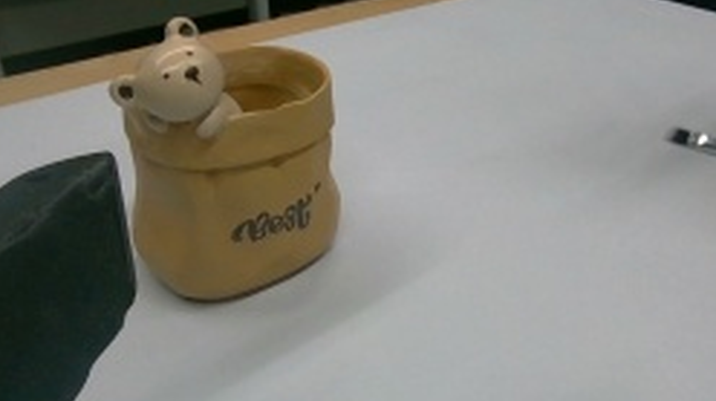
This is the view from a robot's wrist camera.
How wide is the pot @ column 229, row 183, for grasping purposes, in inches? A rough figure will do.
3 in
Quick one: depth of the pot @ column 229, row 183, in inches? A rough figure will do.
9 in
